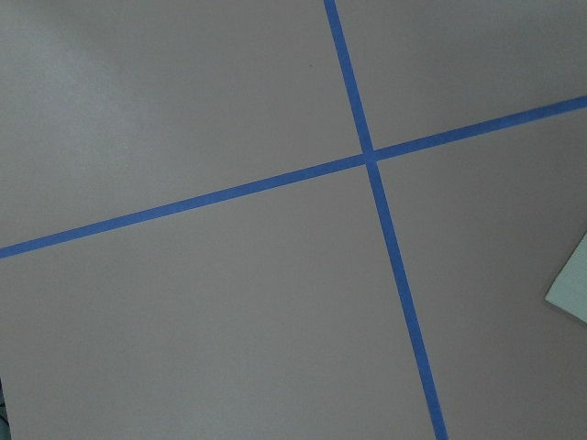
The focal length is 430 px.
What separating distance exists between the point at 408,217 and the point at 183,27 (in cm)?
28.0

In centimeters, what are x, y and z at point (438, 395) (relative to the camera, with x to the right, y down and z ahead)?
(12.3, 14.7, 36.3)

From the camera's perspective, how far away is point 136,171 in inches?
16.11

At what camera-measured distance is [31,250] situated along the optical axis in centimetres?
41.9

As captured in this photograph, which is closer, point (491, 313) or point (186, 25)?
point (491, 313)

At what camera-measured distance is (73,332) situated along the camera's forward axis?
0.409m

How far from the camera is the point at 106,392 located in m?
0.402

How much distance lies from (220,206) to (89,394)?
0.218m

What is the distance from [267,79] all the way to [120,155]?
15.9 centimetres

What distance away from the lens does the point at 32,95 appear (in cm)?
42.8

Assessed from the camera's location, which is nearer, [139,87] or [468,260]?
[468,260]

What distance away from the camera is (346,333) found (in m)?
0.376

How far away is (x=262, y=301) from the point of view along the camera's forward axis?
38.7 cm

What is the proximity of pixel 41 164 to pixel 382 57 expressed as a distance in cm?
34.5

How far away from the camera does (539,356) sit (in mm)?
354

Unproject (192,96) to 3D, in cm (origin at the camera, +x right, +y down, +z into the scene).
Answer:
(-9.7, -12.0, 40.6)

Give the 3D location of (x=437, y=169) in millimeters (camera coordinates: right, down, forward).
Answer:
(126, -47, 374)

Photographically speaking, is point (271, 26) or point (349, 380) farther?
point (271, 26)

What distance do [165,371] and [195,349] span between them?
3.6cm

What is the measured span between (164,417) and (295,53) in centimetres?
35.8

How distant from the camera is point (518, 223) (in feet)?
1.189
